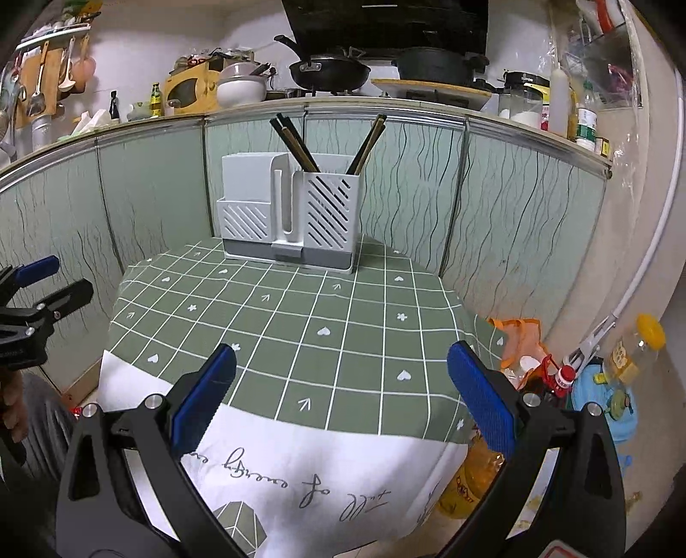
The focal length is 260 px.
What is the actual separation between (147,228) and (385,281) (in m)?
0.81

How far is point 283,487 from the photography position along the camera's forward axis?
153 mm

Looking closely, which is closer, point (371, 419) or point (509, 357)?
point (371, 419)

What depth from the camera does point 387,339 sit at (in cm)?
31.2

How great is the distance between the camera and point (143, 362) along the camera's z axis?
24.0 centimetres

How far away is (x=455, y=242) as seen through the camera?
66.0 cm

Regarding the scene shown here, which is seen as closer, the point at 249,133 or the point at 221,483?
the point at 221,483

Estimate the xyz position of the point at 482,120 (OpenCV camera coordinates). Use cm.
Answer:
(35.0, -37.7, 49.4)

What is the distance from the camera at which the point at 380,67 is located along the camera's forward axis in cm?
95.3

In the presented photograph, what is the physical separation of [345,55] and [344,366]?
3.404 ft

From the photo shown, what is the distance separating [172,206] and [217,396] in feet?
3.12

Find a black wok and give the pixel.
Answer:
(330,71)

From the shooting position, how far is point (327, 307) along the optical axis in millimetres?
358

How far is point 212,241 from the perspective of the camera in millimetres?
522

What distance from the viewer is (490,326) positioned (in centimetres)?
35.7

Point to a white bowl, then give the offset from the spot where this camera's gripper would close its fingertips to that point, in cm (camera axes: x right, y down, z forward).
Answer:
[240,89], offset (-33.8, -66.3, 55.8)

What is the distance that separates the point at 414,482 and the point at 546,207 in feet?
2.20

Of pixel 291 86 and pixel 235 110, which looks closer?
pixel 235 110

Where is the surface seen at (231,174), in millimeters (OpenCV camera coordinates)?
(-184, -170, 399)
